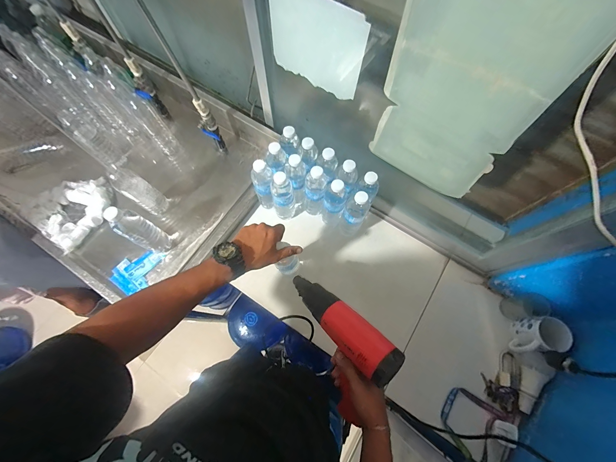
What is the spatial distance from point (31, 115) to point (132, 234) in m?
0.642

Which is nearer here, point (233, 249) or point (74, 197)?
point (233, 249)

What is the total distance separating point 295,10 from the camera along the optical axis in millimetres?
476

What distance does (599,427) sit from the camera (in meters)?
0.514

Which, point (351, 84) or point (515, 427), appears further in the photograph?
point (515, 427)

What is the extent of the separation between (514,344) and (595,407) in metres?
0.181

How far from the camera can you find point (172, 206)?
31.49 inches

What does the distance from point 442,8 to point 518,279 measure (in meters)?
0.641

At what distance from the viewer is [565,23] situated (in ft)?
0.991

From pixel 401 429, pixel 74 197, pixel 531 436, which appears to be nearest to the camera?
pixel 531 436

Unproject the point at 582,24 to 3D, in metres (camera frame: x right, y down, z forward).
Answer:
(0.305, -0.230, 0.295)

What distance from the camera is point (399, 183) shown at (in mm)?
772

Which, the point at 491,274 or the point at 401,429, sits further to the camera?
the point at 401,429

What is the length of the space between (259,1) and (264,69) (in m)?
0.141

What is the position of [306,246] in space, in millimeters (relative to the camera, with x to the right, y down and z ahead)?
(-4, 46, 806)

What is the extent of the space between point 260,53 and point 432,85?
1.260 feet

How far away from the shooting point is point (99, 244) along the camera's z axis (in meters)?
0.794

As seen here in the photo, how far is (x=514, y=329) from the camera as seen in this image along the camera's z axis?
0.719m

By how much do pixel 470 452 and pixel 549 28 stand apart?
847 mm

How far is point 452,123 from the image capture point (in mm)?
478

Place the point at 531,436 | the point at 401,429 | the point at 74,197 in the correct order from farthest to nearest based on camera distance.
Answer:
1. the point at 401,429
2. the point at 74,197
3. the point at 531,436

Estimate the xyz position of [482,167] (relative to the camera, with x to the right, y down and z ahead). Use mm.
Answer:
(334, -121, 509)

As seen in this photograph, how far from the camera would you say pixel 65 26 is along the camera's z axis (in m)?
0.756
